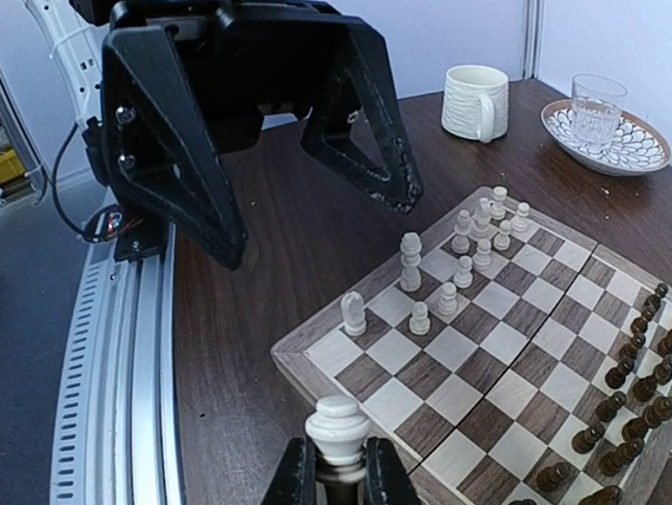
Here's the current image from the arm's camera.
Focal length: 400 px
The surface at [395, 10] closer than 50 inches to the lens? yes
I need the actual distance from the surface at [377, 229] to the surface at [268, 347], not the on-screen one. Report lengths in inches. 6.8 inches
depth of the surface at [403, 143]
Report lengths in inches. 5.6 inches
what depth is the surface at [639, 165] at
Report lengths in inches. 17.4 inches
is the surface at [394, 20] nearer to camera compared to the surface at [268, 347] no
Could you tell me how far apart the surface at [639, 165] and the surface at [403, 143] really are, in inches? 20.0 inches
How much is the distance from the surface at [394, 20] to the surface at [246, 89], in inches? 23.2 inches
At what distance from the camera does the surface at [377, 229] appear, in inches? 16.7 inches
